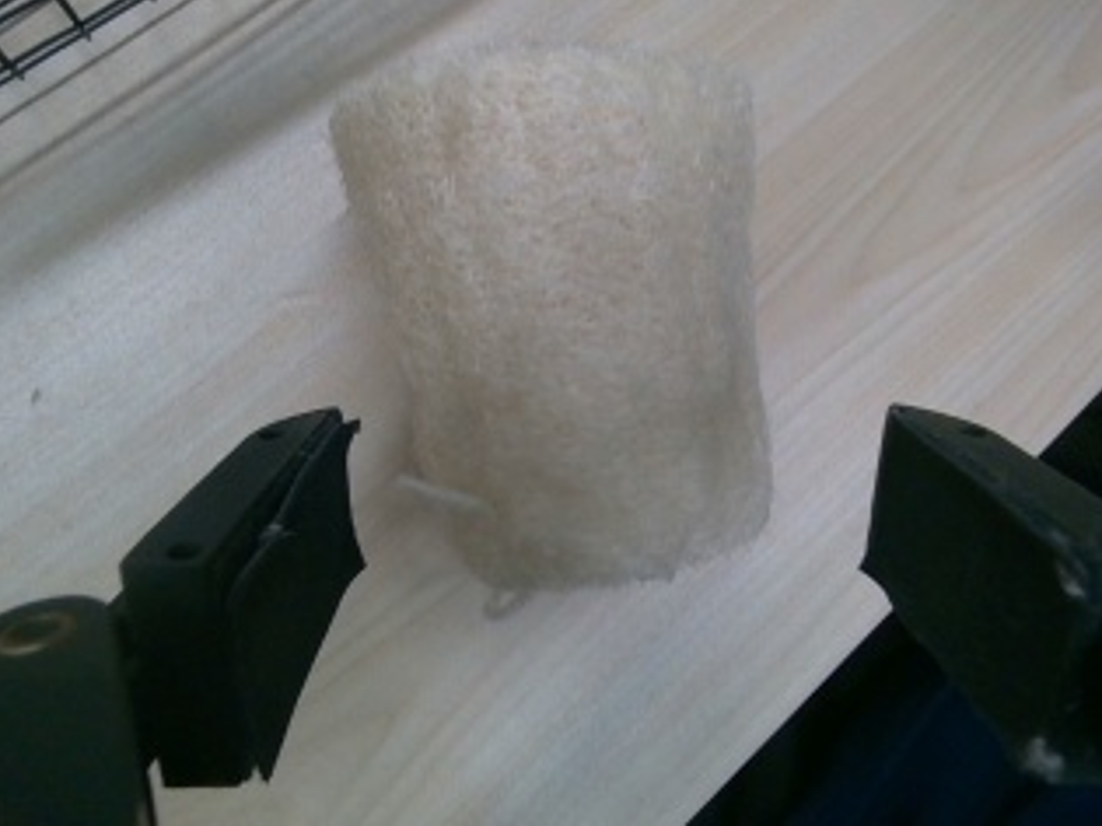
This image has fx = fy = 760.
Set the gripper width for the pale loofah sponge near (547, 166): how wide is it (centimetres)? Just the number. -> 5.3
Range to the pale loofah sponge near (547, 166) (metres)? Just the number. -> 0.095
